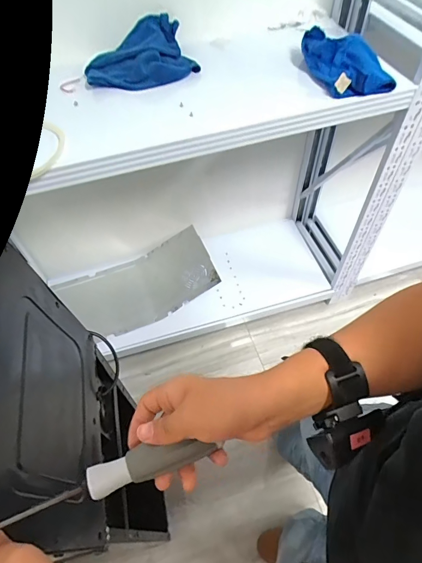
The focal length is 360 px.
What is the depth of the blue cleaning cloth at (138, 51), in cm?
85.7
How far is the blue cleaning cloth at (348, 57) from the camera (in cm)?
80.1
